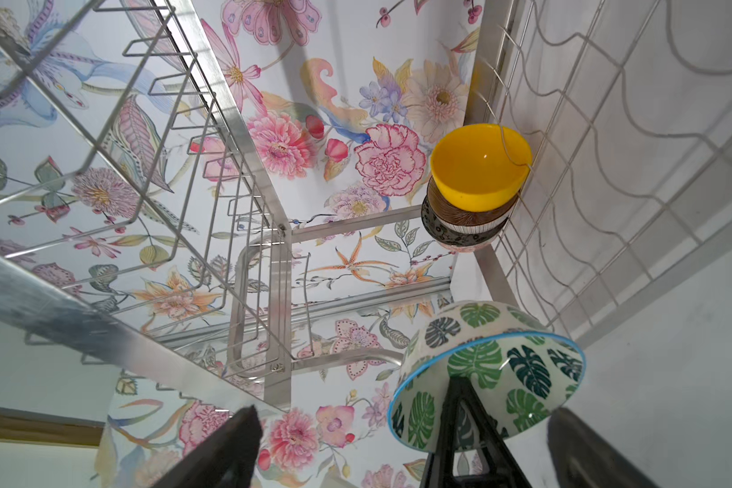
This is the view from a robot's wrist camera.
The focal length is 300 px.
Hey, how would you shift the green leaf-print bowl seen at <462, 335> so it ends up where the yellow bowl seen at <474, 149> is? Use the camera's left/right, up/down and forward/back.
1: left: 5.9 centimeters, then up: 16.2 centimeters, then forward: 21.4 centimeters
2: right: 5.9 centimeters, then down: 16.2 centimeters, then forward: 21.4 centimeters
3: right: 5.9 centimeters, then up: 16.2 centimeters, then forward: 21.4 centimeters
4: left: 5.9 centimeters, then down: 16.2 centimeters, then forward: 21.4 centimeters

3

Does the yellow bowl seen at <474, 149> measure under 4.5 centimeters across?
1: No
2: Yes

1

